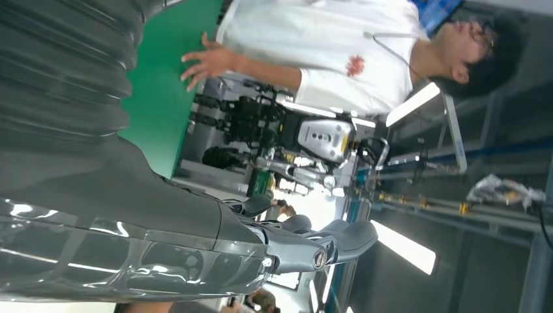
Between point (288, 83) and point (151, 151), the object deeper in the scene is point (288, 83).
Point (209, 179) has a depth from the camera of 289.0 cm.
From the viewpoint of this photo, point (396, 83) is 101.1 cm away.
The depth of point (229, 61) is 89.8 cm.
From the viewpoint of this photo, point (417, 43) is 101.4 cm away.
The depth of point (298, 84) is 94.7 cm.
